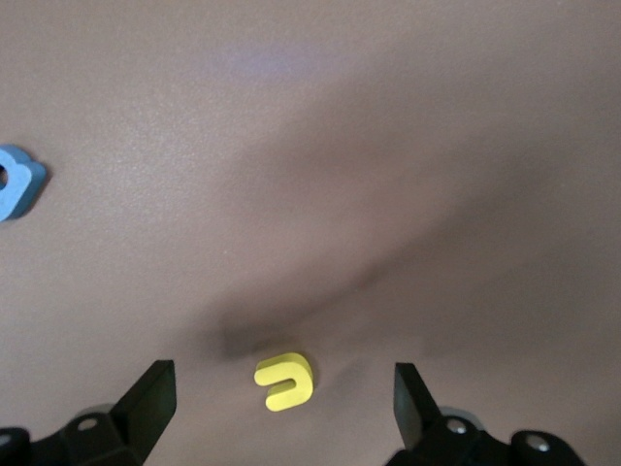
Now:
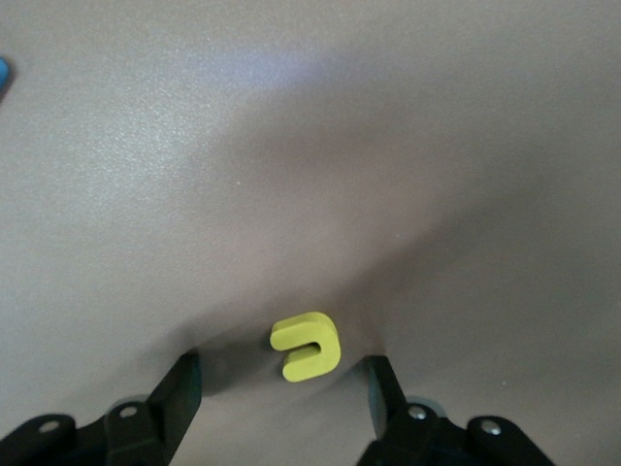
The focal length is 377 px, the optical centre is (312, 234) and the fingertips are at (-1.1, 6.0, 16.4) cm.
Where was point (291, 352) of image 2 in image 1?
[272, 386]
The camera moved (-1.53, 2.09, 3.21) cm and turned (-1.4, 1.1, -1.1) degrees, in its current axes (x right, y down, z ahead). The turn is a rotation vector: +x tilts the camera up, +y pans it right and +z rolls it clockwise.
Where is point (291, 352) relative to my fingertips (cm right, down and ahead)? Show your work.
In image 1: (272, 386)
Lens distortion: small
Without the rotation = (272, 386) rotated by (1.4, -1.1, 1.1) degrees = (262, 375)
Shift in x = 262 - 291 = -29 px
Pixels from centre = 262 - 312 = -50 px
Depth = (focal length * move right - pixels from centre * move ahead) / shift = (377 * (-1.53) - (-50) * 3.21) / (-29) = (-576.81 - (-160.5)) / (-29) = -416.31 / (-29) = 14.4 cm
Right of the camera = (x - centre x) * depth / focal length = (291 - 312) * 14.4 / 377 = -0.8 cm
Down from the camera = (y - centre y) * depth / focal length = (352 - 234) * 14.4 / 377 = 4.5 cm
From the fingertips = (right, down, depth) - fingertips = (-0.8, 4.5, 14.4) - (-1.1, 6.0, 16.4) = (0.3, -1.5, -2.0) cm
Between the fingers? maybe
